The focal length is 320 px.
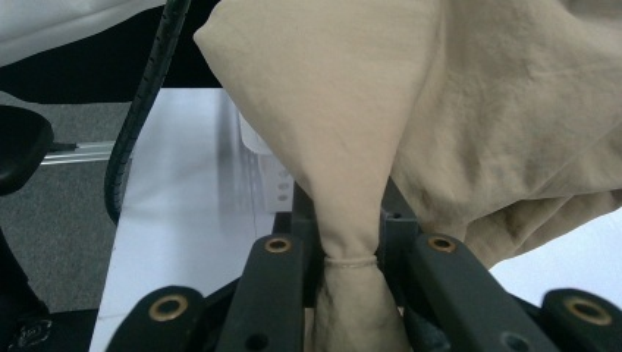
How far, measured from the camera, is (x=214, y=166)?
0.30 metres

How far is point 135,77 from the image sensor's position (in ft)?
3.48

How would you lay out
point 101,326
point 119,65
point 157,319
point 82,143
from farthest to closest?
point 82,143 > point 119,65 > point 101,326 > point 157,319

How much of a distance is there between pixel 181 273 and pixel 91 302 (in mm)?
800

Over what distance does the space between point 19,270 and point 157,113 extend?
0.26 m

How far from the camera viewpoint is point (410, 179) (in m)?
0.12

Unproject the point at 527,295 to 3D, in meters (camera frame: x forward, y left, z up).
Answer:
(0.245, -0.168, -0.093)

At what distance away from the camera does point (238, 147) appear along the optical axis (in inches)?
12.54

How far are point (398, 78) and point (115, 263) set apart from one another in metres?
0.24

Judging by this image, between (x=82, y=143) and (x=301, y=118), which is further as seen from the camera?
(x=82, y=143)

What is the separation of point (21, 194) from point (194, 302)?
1.32m

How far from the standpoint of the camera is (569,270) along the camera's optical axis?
263mm

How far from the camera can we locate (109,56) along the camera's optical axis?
0.98 m

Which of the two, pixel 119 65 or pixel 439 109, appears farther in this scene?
pixel 119 65

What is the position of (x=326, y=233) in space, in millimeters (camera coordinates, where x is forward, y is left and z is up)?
(80, -4, -15)

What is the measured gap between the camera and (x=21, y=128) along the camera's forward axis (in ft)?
0.88

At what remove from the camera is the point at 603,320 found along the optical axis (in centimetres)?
5.3

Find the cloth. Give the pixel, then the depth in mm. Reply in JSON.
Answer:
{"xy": [352, 242], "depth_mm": 78}
